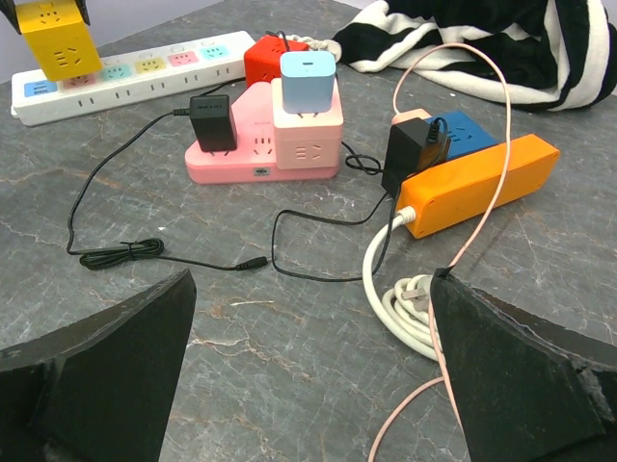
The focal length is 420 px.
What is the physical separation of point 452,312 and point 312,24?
2.176 ft

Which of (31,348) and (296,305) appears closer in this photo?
(31,348)

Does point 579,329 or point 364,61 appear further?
point 364,61

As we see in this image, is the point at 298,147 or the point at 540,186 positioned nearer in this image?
the point at 298,147

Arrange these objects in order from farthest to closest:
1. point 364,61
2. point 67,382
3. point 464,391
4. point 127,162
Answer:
point 364,61, point 127,162, point 464,391, point 67,382

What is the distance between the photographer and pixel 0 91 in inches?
21.11

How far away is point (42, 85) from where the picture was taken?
489 mm

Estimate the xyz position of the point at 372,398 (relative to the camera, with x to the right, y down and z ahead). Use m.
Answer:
(0.044, 0.114, 0.280)

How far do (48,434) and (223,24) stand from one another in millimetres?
716

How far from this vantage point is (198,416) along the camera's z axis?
0.894ft

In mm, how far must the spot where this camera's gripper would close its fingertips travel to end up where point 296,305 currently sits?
184

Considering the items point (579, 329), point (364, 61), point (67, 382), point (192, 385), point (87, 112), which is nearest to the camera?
point (67, 382)

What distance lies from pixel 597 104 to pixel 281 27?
47.1 cm

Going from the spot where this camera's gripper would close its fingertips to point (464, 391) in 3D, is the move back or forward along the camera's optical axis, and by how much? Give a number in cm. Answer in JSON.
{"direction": "back", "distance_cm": 3.4}

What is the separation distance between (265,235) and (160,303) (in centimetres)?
26.1

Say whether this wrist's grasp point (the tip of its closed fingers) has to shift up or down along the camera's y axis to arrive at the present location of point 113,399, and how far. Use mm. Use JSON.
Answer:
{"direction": "down", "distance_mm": 19}

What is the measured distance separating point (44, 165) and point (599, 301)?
54.1cm

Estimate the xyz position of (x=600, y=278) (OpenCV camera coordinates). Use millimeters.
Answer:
(248, 41, 346)

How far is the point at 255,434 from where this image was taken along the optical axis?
26.5 cm

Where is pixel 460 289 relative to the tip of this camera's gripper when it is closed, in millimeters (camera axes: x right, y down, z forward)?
(43, 0, -29)

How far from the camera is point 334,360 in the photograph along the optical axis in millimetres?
299

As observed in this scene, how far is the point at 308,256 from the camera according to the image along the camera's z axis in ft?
1.18

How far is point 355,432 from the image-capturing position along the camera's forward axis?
0.872ft

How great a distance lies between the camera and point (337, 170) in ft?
1.43

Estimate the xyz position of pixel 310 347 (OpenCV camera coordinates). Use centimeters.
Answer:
(0.2, 8.6, 30.5)

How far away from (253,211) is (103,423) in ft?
1.04

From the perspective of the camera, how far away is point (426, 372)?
0.958 ft
